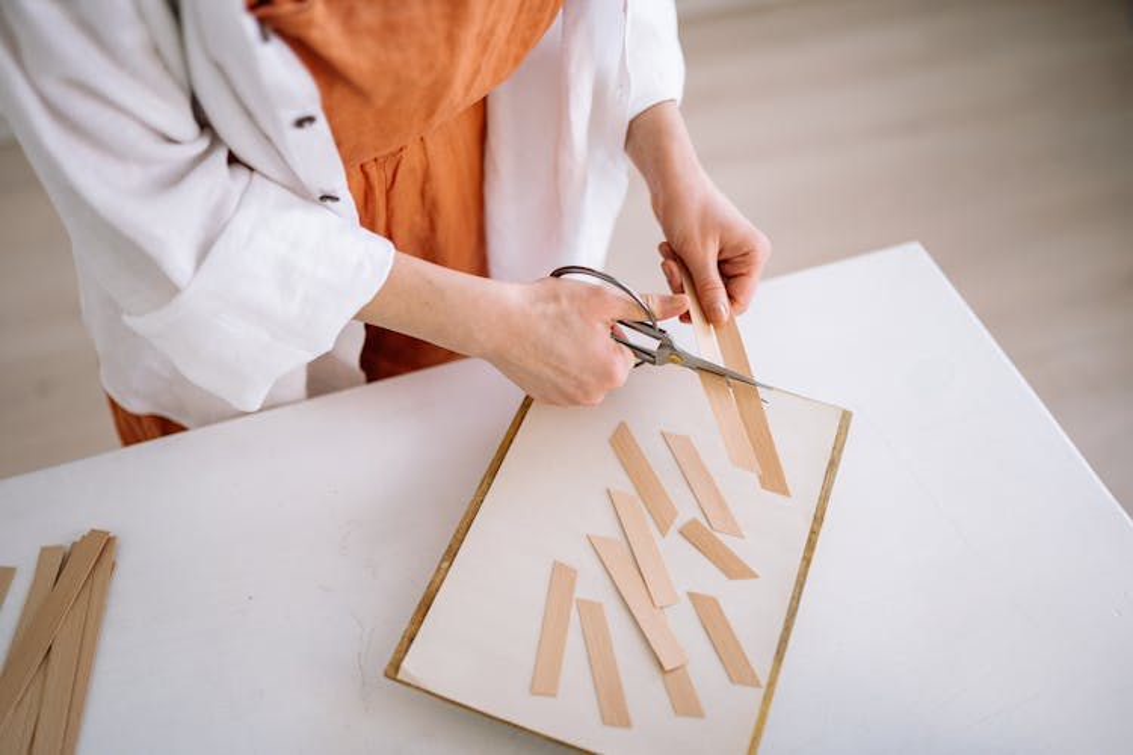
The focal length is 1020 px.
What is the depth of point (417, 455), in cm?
67.9
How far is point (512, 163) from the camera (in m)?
0.767
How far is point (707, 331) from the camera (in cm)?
69.1
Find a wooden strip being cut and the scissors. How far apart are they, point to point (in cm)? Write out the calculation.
Wooden strip being cut: at (718, 385), depth ~ 67.5 cm
Scissors: at (654, 332), depth ~ 66.7 cm
Difference in the image plane ~ 5.5 cm
Depth difference = 67.5 - 66.7 = 0.8 cm
Straight-line distance = sqrt(difference in the image plane**2 + depth difference**2) = sqrt(5.5**2 + 0.8**2) = 5.6 cm
